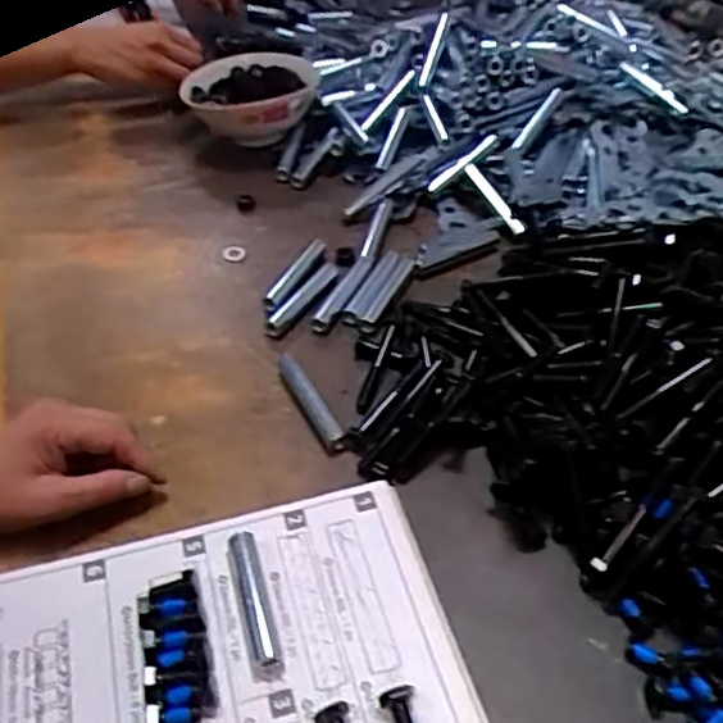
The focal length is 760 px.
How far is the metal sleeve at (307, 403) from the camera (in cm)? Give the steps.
Edge pixels: (280, 356), (341, 450)
Actual span: about 8.0 cm
Span in the image = sqrt((341 - 280)^2 + (450 - 356)^2) = 112 px
Distance from the camera = focal length * actual span / span in the image = 760 * 8.0 / 112 = 54.3 cm
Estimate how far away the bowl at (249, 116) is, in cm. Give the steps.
Edge pixels: (178, 94), (317, 94)
Actual span: about 14.1 cm
Span in the image = 317 - 178 = 139 px
Distance from the camera = focal length * actual span / span in the image = 760 * 14.1 / 139 = 77.1 cm
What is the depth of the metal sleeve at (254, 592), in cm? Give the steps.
Edge pixels: (238, 532), (269, 668)
Actual span: about 7.4 cm
Span in the image = sqrt((269 - 238)^2 + (668 - 532)^2) = 139 px
Distance from the camera = focal length * actual span / span in the image = 760 * 7.4 / 139 = 40.5 cm
